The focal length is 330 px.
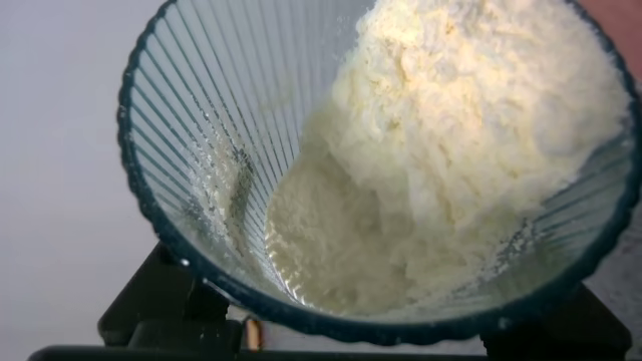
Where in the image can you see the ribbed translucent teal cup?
(215,119)

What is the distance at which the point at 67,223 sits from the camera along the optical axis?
11.13 inches

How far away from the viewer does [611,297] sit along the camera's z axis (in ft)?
0.607

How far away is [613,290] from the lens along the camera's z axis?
0.604ft

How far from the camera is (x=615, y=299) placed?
0.183 m
